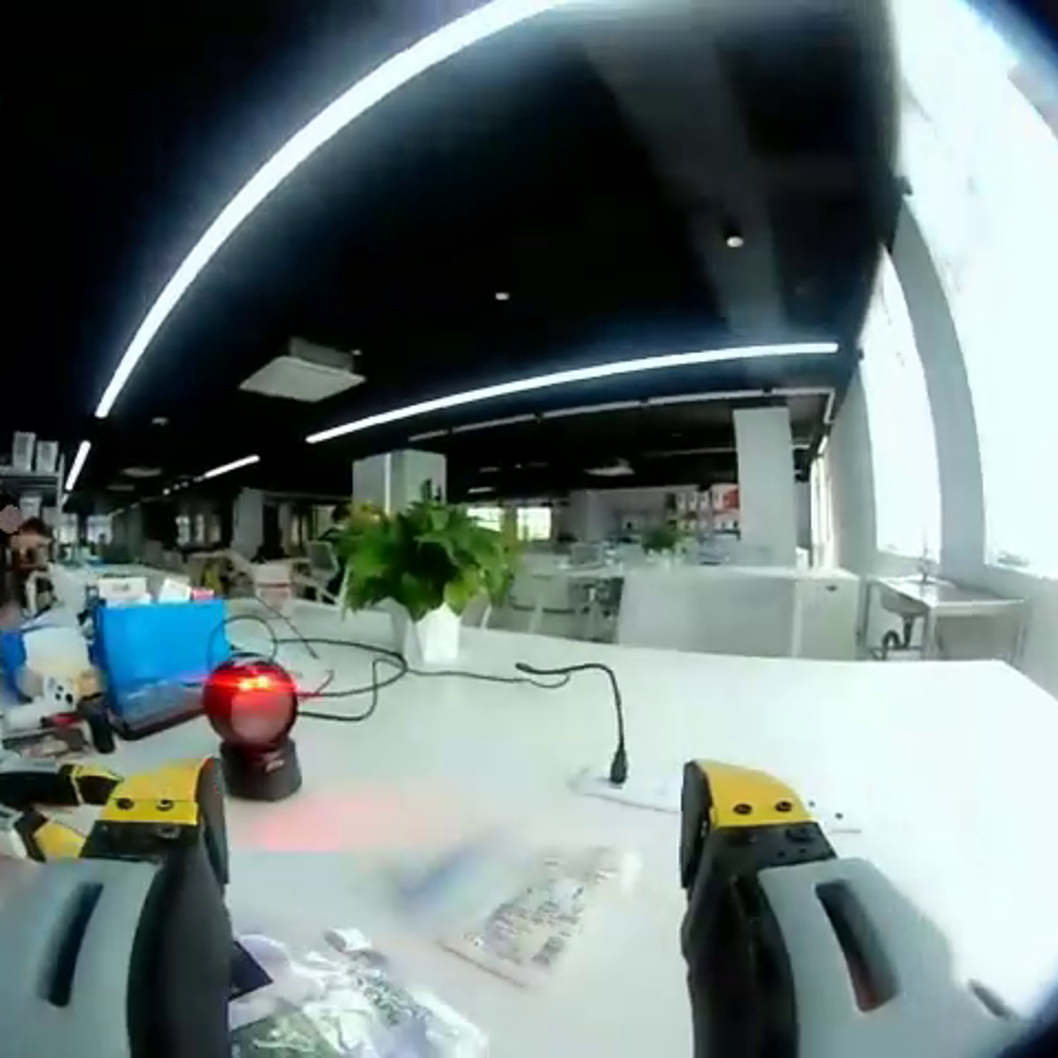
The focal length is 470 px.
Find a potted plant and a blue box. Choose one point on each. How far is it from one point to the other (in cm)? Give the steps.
Potted plant: at (426, 560), depth ~ 83.2 cm
Blue box: at (157, 649), depth ~ 57.3 cm
Gap in the image plane ~ 41.0 cm
Depth gap = 83.2 - 57.3 = 25.9 cm
Straight-line distance = sqrt(gap in the image plane**2 + depth gap**2) = sqrt(41.0**2 + 25.9**2) = 48.5 cm
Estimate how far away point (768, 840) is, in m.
0.062
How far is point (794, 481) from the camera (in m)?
4.255
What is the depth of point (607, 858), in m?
0.285
